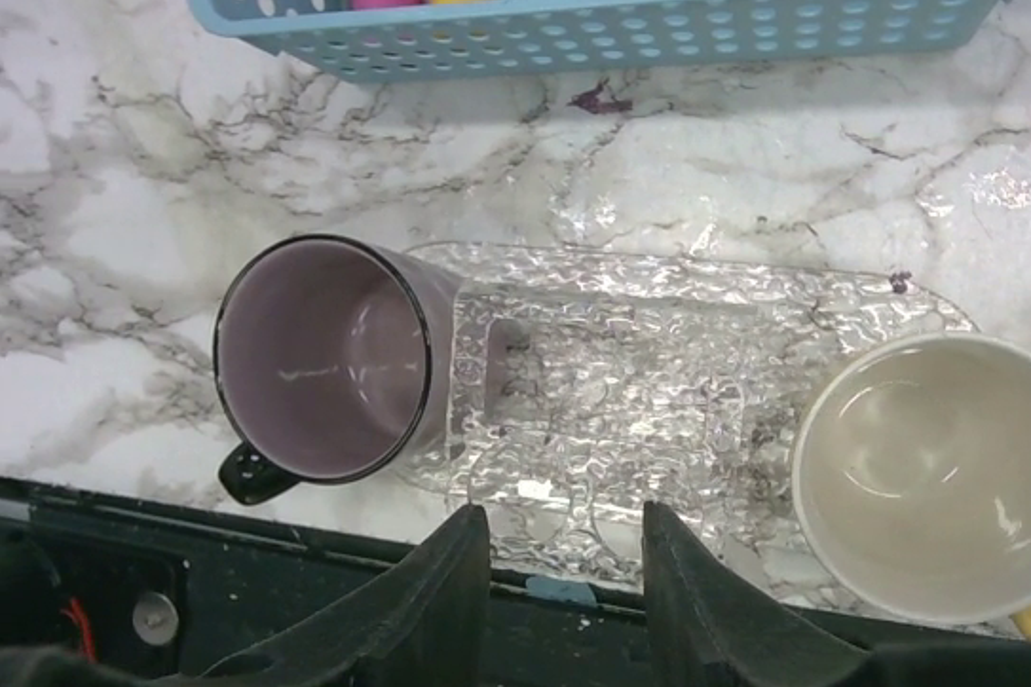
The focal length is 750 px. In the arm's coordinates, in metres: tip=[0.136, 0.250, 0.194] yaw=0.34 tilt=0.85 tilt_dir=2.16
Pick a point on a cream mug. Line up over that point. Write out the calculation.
Cream mug: pixel (950, 467)
Going straight down, the gripper lands at: (696, 447)
Gap right in the picture ~ 0.100 m
Gap up in the picture ~ -0.007 m
Picture right, in the arm's axes = (cos(yaw), sin(yaw)) = (cos(0.34), sin(0.34)) = (0.943, 0.333)
Picture up, in the arm's axes = (-sin(yaw), cos(yaw)) = (-0.333, 0.943)
Move = gap right * picture right + gap up * picture up = 0.100 * (0.943, 0.333) + (-0.007) * (-0.333, 0.943) = (0.097, 0.027) m
Goal = tip + move = (0.136, 0.250) + (0.097, 0.027) = (0.233, 0.277) m
Distance to move = sqrt(0.097**2 + 0.027**2) = 0.101 m
Lined up before the move (within 0.02 m)? 0.101 >= 0.02, so no
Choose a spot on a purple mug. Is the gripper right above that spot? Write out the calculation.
Purple mug: pixel (333, 336)
Going straight down, the gripper lands at: (696, 447)
Gap right in the picture ~ -0.156 m
Gap up in the picture ~ 0.052 m
Picture right, in the arm's axes = (cos(yaw), sin(yaw)) = (cos(0.34), sin(0.34)) = (0.943, 0.333)
Picture up, in the arm's axes = (-sin(yaw), cos(yaw)) = (-0.333, 0.943)
Move = gap right * picture right + gap up * picture up = -0.156 * (0.943, 0.333) + 0.052 * (-0.333, 0.943) = (-0.164, -0.003) m
Goal = tip + move = (0.136, 0.250) + (-0.164, -0.003) = (-0.028, 0.247) m
Distance to move = sqrt((-0.164)**2 + (-0.003)**2) = 0.164 m
Lined up (within 0.02 m)? 0.164 >= 0.02, so no
